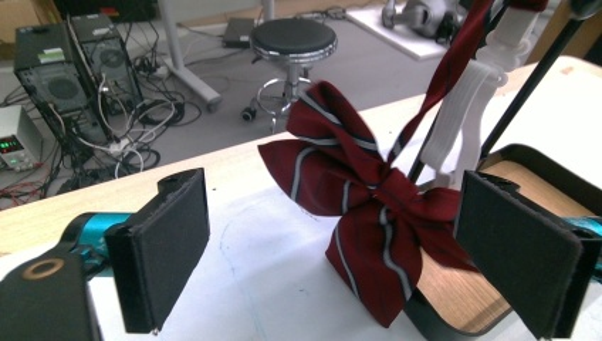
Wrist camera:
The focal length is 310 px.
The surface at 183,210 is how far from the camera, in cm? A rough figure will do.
8 centimetres
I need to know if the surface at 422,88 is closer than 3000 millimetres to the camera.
Yep
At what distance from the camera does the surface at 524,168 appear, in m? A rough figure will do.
0.29 metres
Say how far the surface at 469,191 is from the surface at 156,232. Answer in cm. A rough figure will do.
9 centimetres
